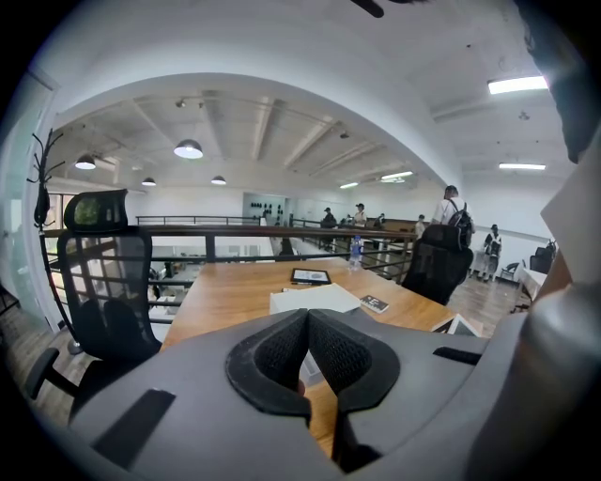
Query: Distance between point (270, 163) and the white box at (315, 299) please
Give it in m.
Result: A straight line from point (270, 163) to the white box at (315, 299) would be 6.23 m long.
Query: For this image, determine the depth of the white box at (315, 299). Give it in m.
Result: The white box at (315, 299) appears at a camera distance of 0.41 m.
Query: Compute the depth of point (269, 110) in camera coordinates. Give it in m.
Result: Point (269, 110) has a depth from the camera of 2.58 m.
